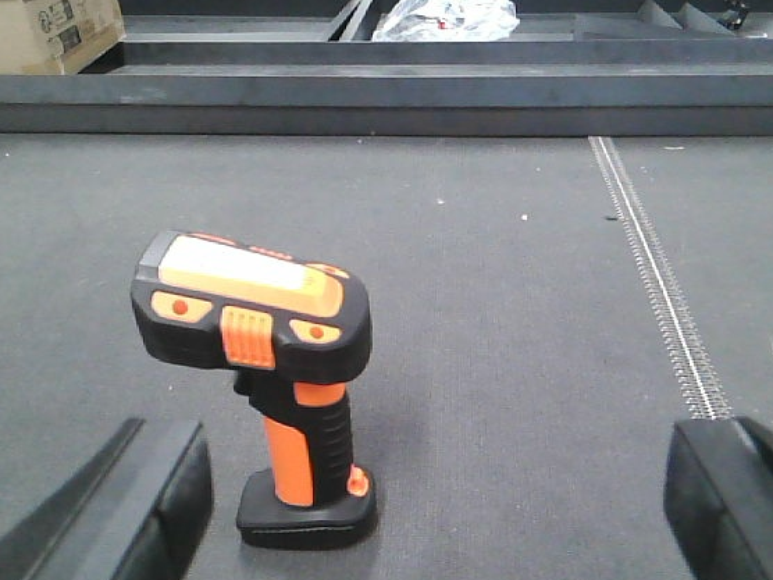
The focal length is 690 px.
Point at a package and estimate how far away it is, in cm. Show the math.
Pixel: (438, 11)
Edge pixels: (392, 10), (515, 10)
Size in the image = 515 − 392 = 123 px
Physical size ≈ 27.0 cm
Distance from the camera = focal length × physical size ÷ size in the image = 690 × 27.0 ÷ 123 = 151.5 cm
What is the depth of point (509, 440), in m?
0.463
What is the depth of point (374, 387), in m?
0.507
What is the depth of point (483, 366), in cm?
52.5
